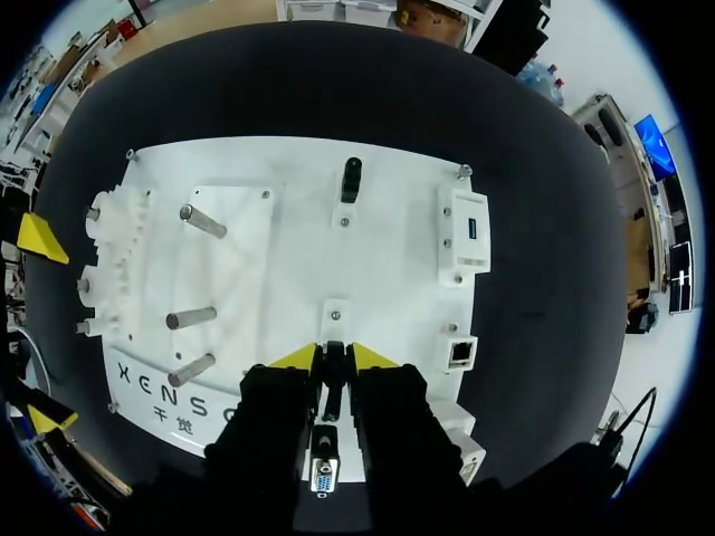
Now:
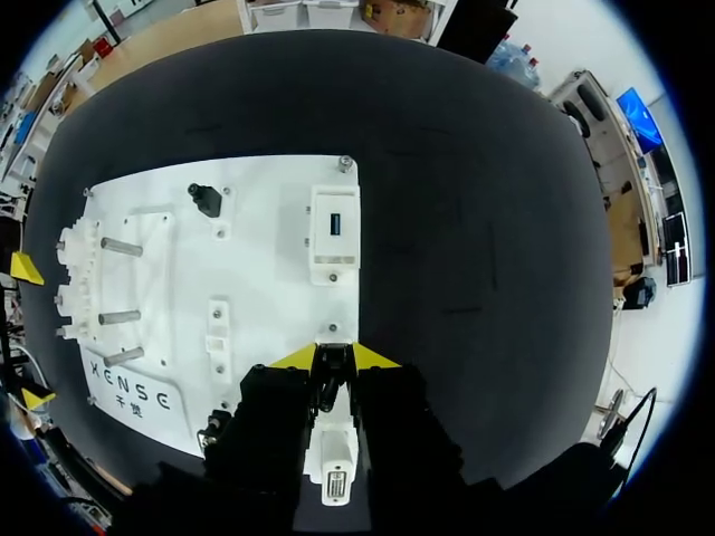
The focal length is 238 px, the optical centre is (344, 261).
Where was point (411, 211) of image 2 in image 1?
[505, 223]
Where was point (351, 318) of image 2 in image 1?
[465, 319]
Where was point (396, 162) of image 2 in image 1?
[492, 177]
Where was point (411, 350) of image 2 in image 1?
[498, 347]
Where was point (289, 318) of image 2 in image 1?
[415, 317]
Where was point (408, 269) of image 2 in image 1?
[502, 275]
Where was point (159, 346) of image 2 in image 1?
[242, 353]
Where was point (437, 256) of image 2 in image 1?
[521, 265]
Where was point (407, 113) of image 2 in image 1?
[495, 132]
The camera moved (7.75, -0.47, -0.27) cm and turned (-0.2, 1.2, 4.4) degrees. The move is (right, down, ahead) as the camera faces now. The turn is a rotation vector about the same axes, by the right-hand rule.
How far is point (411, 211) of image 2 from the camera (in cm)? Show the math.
In image 1: (505, 223)
Lens distortion: too large to triangulate
Depth by eye ≈ 16.8 cm
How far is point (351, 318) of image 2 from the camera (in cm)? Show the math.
In image 1: (465, 319)
Lens distortion: too large to triangulate
Depth by eye ≈ 14.5 cm
